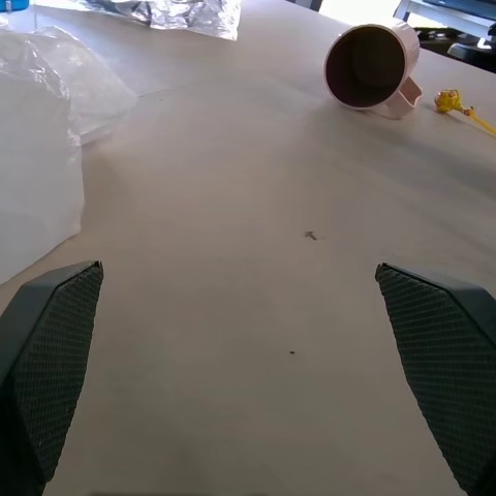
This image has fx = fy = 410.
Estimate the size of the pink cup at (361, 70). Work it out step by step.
True size ≈ 7.8 cm
Edges: (324, 72), (412, 68)
Apparent size = √((412 - 324)² + (72 - 68)²) = 88 px
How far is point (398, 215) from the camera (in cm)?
26.2
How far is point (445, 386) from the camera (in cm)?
7.6
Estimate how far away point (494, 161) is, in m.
0.351
